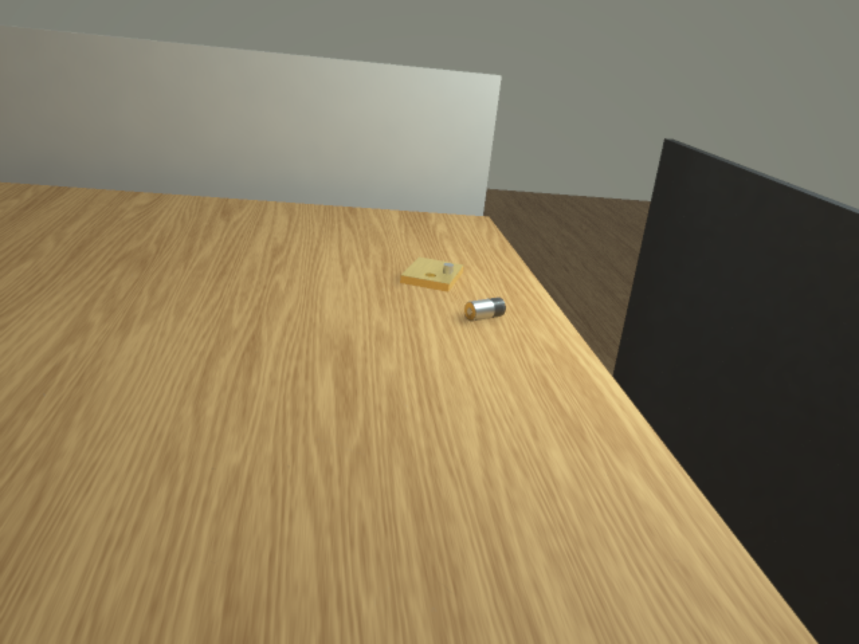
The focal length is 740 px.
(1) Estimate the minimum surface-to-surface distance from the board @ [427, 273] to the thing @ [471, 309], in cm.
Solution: 8.6 centimeters
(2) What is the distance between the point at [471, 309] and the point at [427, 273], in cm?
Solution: 15.5 centimeters
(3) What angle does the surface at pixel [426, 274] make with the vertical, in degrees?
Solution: 88 deg
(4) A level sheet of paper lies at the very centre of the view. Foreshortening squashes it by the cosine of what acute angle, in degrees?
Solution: 68 deg
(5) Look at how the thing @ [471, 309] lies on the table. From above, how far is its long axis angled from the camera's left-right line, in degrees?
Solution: 34 deg
